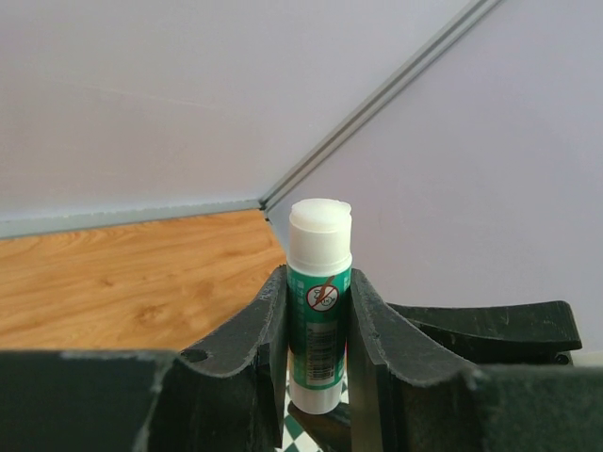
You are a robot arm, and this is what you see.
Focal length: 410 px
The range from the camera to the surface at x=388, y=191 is 0.825 m.
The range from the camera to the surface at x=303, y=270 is 0.114 m.
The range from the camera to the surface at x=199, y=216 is 0.785 m.
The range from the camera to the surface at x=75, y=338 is 0.513 m.
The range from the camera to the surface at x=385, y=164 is 0.822 m.
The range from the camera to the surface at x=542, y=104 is 0.657 m.
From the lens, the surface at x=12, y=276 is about 0.505 m away.
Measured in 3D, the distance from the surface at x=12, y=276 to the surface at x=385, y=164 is 0.636 m.
